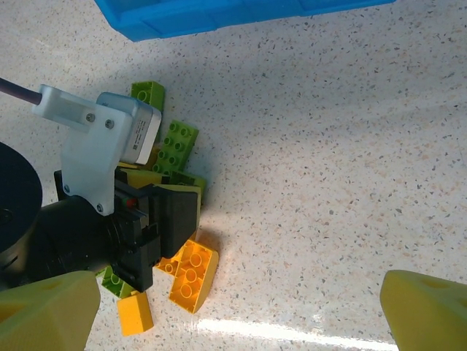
how much further does the gripper need to advance to be level with the lime green lego near (179, 142)
215 mm
how much do we shift the wrist sideways to center the fingers on the green brick near (179, 178)
60 mm left
How much distance separates the camera from the green brick near (179, 178)?
298 mm
How far sideways must you move the gripper to be aligned with the lime green lego near (179, 142)?
60 mm left
